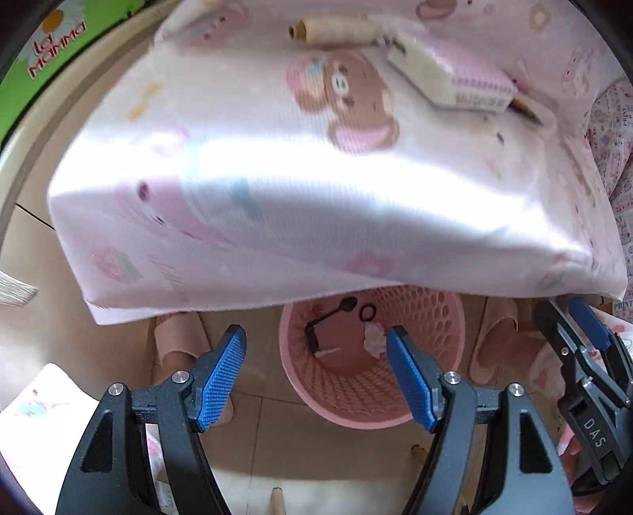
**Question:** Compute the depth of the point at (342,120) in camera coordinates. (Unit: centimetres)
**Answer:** Close to 8.5 centimetres.

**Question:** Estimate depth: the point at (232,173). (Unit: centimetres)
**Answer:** Roughly 7.3 centimetres.

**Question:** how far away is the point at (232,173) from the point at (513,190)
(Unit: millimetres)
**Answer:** Roughly 127 millimetres.

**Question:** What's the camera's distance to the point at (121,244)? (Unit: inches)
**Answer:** I'd estimate 3.7 inches.

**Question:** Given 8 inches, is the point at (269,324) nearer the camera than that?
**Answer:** No.

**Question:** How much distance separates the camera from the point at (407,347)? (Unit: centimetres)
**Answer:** I'd estimate 9.3 centimetres.

